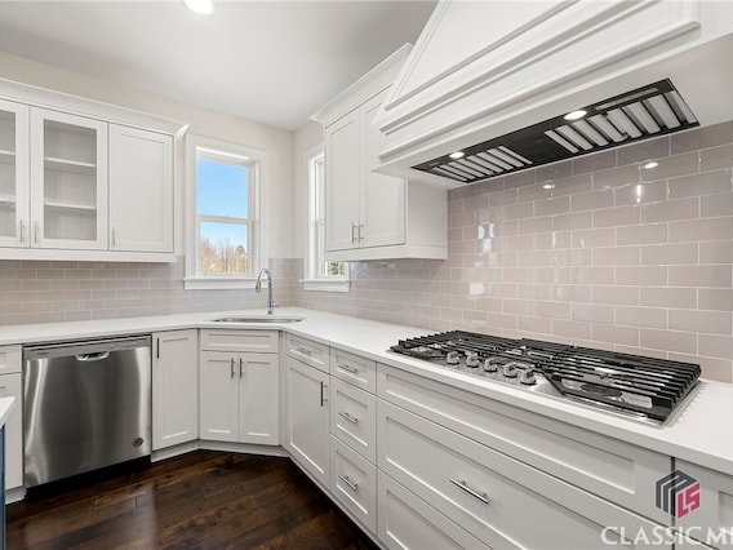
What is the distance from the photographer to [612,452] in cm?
92

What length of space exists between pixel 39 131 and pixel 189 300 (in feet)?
5.07

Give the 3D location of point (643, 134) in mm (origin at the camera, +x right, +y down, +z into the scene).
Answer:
(1045, -530, 1399)

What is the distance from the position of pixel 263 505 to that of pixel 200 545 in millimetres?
374

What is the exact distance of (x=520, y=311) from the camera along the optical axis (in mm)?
1842

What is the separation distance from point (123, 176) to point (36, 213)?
0.57 metres

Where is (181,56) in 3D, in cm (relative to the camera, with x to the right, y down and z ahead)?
(-128, -150, 237)

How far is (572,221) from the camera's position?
1.66 meters

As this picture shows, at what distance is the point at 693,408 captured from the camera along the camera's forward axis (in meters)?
1.02

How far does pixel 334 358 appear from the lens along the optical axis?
1.95 meters

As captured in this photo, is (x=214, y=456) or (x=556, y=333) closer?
(x=556, y=333)

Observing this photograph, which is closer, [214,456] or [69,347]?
[69,347]

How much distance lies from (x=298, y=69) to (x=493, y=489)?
9.07 feet

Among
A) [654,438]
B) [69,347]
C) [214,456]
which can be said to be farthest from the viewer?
[214,456]

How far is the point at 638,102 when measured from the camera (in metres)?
1.15

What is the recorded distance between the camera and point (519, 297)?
1.85 m

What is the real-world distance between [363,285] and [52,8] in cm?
255

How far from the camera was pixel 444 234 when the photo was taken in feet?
7.13

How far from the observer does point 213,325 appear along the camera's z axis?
2.48m

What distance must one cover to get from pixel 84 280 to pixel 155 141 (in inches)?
46.7

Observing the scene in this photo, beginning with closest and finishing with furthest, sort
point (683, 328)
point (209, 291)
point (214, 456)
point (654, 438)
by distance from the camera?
point (654, 438), point (683, 328), point (214, 456), point (209, 291)

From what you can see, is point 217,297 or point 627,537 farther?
point 217,297

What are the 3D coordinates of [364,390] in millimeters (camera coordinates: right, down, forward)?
(-14, 566, 1733)
